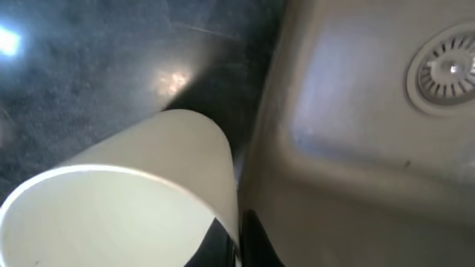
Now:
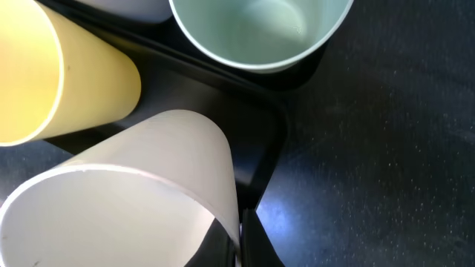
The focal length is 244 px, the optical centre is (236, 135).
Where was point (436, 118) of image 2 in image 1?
out of view
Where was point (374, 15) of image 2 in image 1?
out of view
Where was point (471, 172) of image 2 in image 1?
out of view
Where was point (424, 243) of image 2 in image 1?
out of view
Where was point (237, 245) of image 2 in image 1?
on the gripper
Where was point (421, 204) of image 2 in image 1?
out of view
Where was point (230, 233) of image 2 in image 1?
on the gripper
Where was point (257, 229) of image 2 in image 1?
on the gripper
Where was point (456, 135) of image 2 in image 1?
out of view
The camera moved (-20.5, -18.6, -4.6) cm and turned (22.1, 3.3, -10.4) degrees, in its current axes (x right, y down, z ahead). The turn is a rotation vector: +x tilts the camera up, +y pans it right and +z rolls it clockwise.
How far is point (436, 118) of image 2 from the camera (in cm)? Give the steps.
Same point in image 1: out of view, so can't triangulate
Depth ≈ 16.6 cm
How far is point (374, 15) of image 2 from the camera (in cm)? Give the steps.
Same point in image 1: out of view, so can't triangulate
Depth ≈ 16.3 cm
